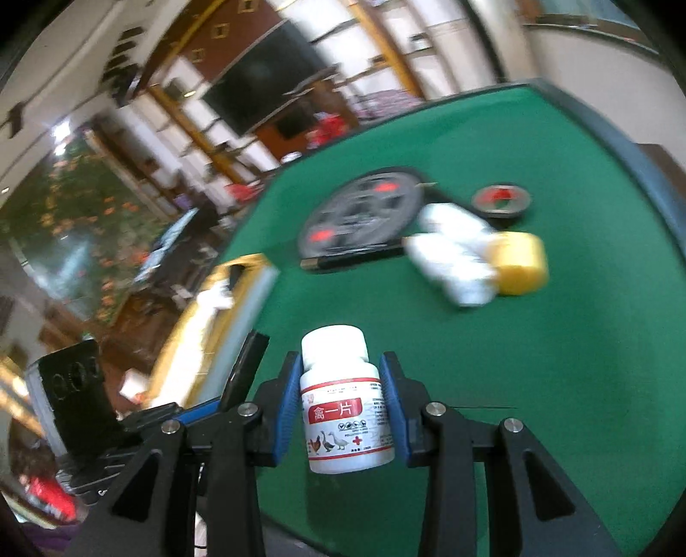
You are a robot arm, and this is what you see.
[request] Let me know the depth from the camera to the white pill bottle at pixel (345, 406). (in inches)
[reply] 3.6 inches
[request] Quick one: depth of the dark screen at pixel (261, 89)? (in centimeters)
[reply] 180.2 centimeters
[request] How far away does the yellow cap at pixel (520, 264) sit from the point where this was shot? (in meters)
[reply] 0.156 meters
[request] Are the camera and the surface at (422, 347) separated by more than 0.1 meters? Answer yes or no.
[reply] yes
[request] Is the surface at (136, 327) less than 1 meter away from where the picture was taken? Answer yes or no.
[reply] no
